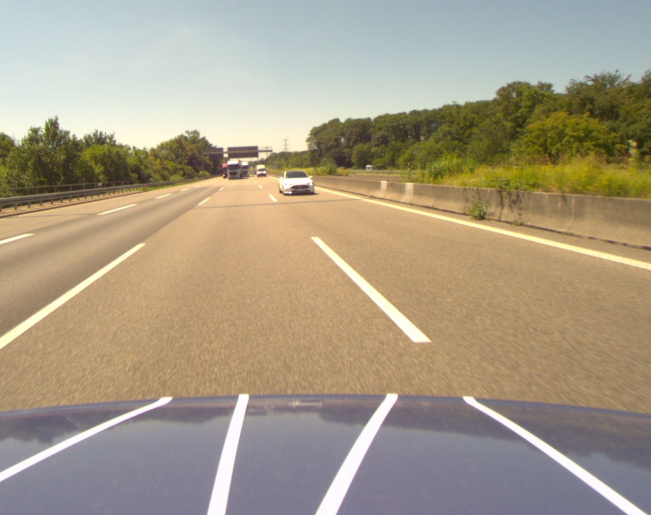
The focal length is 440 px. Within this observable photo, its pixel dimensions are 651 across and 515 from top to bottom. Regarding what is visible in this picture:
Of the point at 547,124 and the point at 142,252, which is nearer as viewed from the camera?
the point at 142,252

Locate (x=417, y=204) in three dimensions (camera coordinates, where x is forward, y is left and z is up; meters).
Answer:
(16.76, -3.15, 2.02)

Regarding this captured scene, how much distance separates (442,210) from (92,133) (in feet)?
168

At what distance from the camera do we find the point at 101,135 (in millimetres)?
50408

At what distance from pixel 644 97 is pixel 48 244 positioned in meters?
89.0

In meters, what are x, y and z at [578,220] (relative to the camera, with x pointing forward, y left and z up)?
(9.65, -4.77, 0.84)

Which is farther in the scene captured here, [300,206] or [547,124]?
[547,124]

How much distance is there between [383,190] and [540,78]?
78.2 metres

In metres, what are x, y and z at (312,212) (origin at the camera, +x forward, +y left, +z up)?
(15.97, 0.59, 1.66)

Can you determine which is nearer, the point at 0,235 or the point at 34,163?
the point at 0,235

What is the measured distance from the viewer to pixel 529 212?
10954 mm

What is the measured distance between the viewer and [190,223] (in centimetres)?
1382

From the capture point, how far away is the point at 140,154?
5686cm

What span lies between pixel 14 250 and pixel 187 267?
5.19m

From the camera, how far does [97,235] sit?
37.0ft

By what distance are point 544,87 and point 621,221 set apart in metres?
87.7

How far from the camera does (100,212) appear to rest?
18.7 meters

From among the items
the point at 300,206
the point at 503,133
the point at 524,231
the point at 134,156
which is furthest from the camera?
the point at 503,133

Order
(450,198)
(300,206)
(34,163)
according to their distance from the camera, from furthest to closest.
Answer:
1. (34,163)
2. (300,206)
3. (450,198)

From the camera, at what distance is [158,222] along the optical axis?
47.3 feet

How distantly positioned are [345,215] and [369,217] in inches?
43.5

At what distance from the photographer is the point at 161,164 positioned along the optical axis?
227 feet

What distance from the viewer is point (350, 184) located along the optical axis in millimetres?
27092
